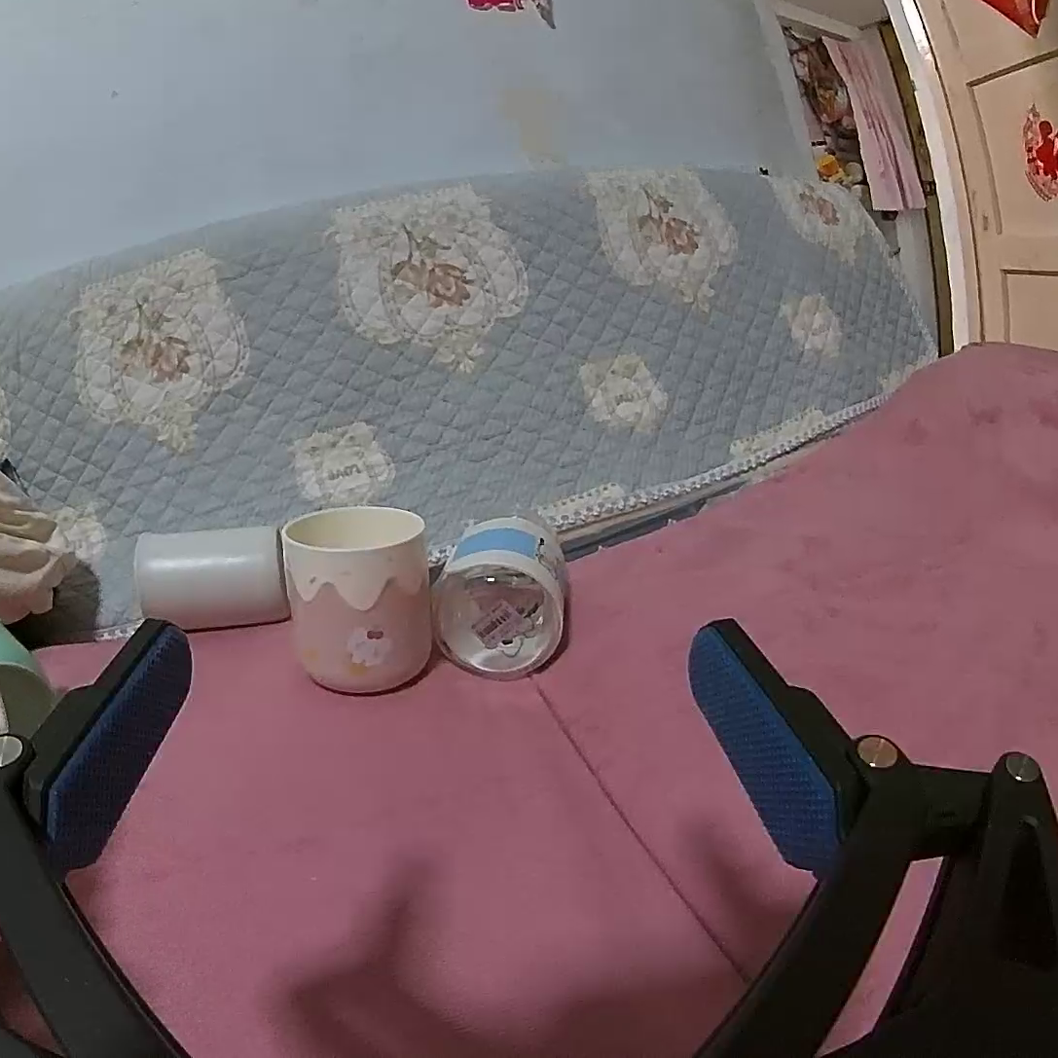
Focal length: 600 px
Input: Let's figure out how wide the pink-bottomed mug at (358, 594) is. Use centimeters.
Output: 7.5 centimeters, roughly.
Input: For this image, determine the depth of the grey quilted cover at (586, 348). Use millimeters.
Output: That's 587 millimeters.
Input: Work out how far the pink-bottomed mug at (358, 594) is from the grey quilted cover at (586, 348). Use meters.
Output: It's about 0.387 meters.
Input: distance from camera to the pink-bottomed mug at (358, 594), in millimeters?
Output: About 297 millimeters.
